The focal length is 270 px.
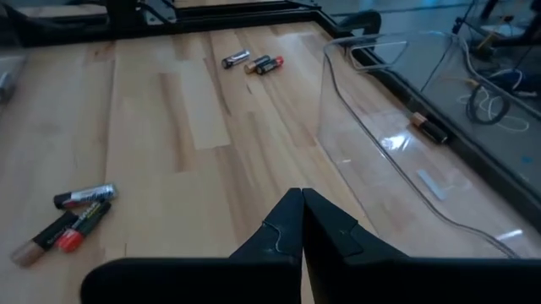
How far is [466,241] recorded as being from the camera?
0.244 meters

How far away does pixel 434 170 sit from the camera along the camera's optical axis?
0.302 metres

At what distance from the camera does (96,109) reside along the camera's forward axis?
13.66 inches

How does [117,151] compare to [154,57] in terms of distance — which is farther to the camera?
[154,57]

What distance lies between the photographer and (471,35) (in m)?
2.530

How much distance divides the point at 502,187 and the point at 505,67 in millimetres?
2652

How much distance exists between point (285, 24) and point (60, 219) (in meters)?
0.498

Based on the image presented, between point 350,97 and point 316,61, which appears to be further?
point 316,61

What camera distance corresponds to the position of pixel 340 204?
26.6 centimetres

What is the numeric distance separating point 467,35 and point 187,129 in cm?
318.5

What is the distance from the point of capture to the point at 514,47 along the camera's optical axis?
246.3 cm

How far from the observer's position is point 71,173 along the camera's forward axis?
0.277 metres

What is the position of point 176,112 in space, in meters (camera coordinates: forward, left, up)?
(0.350, 0.122, 0.053)

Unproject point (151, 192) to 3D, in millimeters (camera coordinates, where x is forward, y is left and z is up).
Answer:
(266, 117, -37)

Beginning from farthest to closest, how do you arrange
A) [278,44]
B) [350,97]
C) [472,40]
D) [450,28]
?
1. [450,28]
2. [472,40]
3. [278,44]
4. [350,97]

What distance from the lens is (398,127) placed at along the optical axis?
34.9 cm

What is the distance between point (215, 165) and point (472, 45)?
304.4cm

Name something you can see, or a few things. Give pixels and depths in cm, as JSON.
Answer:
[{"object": "batteries", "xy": [73, 214], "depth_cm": 23.2}, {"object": "table", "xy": [169, 110], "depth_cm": 35.2}, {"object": "bin", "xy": [381, 144], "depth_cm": 32.7}]
